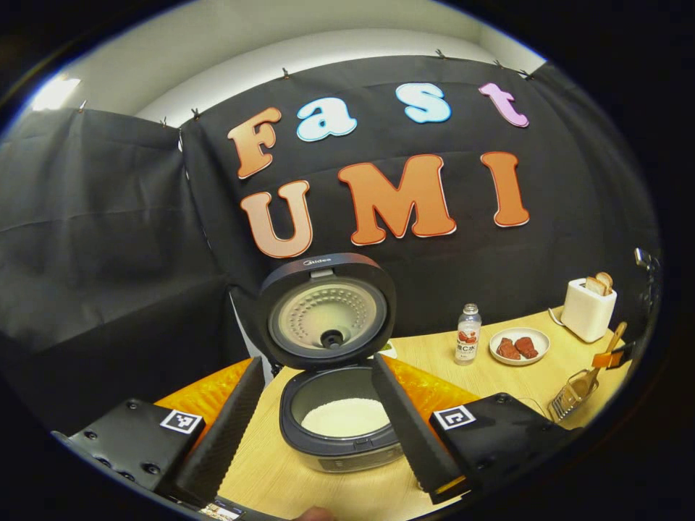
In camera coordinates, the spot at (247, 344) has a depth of 106.4cm.
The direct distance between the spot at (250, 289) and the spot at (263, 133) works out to 81.3cm.
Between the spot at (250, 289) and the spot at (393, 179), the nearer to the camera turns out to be the spot at (393, 179).
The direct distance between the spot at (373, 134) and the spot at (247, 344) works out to 123.3cm.
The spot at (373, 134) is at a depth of 69.9cm.
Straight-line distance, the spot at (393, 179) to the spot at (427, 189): 11.7cm.
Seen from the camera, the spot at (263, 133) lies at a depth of 77.6cm.
